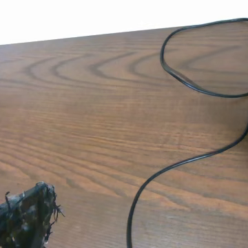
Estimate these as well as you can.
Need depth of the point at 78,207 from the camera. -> About 14.2 in.
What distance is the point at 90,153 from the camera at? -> 15.7 in, roughly.
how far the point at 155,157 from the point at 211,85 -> About 6.0 in apart.
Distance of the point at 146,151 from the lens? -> 13.9 in from the camera.
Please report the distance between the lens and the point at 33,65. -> Estimated at 23.3 in.
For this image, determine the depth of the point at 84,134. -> I'd estimate 16.6 in.
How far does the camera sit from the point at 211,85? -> Looks like 14.1 in.
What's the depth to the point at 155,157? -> Maybe 13.5 in.
